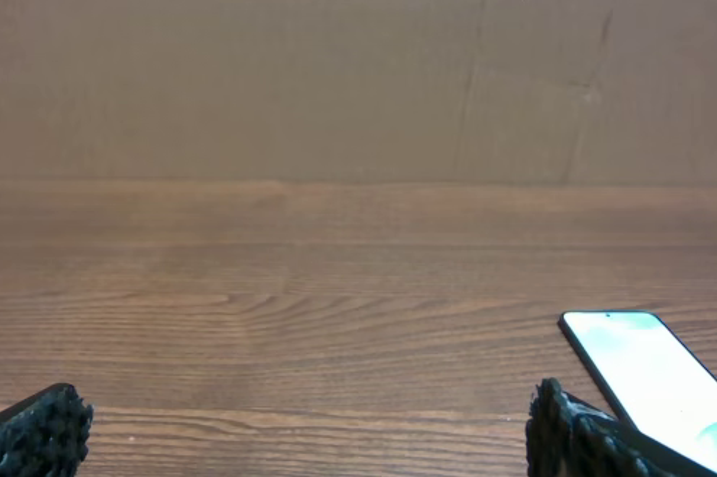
Does the phone lie closer than 60 cm to the tips of the claw?
(A) Yes
(B) No
Answer: A
